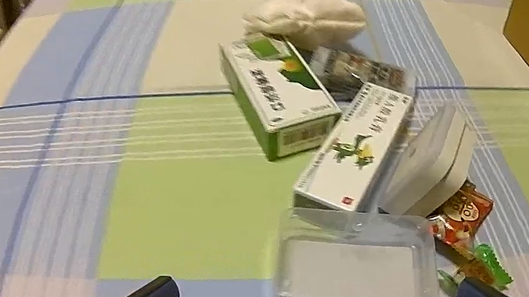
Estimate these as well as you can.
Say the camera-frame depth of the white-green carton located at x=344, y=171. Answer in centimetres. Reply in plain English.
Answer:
Seen from the camera, the white-green carton located at x=344, y=171 lies at a depth of 25.9 cm.
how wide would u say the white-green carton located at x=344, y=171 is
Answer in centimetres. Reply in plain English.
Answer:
The span of the white-green carton located at x=344, y=171 from edge to edge is 4.1 cm.
